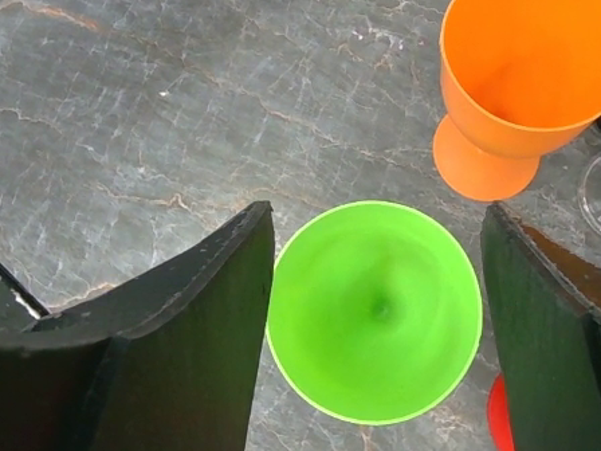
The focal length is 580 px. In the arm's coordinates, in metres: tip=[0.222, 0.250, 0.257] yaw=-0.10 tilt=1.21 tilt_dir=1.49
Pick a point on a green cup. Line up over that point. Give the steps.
Green cup: at (376, 291)
Where the gripper would land: (391, 277)
Gap right in the picture ≈ -0.008 m
Gap up in the picture ≈ -0.007 m
Picture right, in the arm's axes = (cos(yaw), sin(yaw)) = (cos(-0.10), sin(-0.10)) = (0.995, -0.100)
Picture up, in the arm's axes = (-sin(yaw), cos(yaw)) = (0.100, 0.995)
Move = gap right × picture right + gap up × picture up = -0.008 × (0.995, -0.100) + (-0.007) × (0.100, 0.995) = (-0.009, -0.006) m
Target = tip + move = (0.222, 0.250) + (-0.009, -0.006) = (0.213, 0.244) m
Length of the move = √((-0.009)² + (-0.006)²) = 0.011 m
Lined up already (within 0.02 m)? 0.011 < 0.02, so yes
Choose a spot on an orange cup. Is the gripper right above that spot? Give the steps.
Orange cup: at (538, 31)
Where the gripper would land: (391, 277)
Gap right in the picture ≈ 0.078 m
Gap up in the picture ≈ 0.122 m
Picture right, in the arm's axes = (cos(yaw), sin(yaw)) = (cos(-0.10), sin(-0.10)) = (0.995, -0.100)
Picture up, in the arm's axes = (-sin(yaw), cos(yaw)) = (0.100, 0.995)
Move = gap right × picture right + gap up × picture up = 0.078 × (0.995, -0.100) + 0.122 × (0.100, 0.995) = (0.090, 0.114) m
Target = tip + move = (0.222, 0.250) + (0.090, 0.114) = (0.312, 0.364) m
Length of the move = √(0.090² + 0.114²) = 0.145 m
Lined up (within 0.02 m)? 0.145 ≥ 0.02, so no
